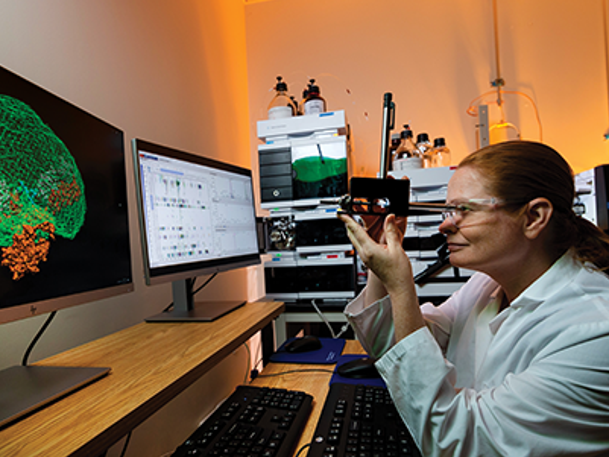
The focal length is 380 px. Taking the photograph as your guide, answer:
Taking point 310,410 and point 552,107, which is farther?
point 552,107

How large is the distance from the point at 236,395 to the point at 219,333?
0.43 ft

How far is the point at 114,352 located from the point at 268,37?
235 centimetres

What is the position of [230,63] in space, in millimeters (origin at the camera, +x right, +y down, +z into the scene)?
(-437, -966, 2263)

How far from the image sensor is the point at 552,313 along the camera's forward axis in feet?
2.02

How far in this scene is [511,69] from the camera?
2.26 metres

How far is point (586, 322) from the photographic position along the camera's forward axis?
1.81 feet

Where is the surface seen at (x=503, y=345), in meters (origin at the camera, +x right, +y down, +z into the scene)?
(0.34, 0.20, 0.66)

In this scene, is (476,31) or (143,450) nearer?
(143,450)

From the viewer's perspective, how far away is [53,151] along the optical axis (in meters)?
0.61

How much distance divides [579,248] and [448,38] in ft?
6.59

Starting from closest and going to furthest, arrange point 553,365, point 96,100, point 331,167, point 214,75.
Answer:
point 553,365 → point 96,100 → point 331,167 → point 214,75

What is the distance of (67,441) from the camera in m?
0.39

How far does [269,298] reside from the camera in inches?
65.5

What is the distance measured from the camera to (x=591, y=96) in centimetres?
218

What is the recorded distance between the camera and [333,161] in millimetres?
1639

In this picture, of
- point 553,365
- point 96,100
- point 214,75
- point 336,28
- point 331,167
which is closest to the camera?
point 553,365

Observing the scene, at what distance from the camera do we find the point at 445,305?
103 cm

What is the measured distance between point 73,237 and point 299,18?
233 cm

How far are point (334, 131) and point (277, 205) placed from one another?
408 mm

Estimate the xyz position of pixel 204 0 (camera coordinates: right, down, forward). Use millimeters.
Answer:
(-508, -1148, 1959)

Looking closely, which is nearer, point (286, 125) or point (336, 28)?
point (286, 125)

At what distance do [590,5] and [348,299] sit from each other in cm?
219
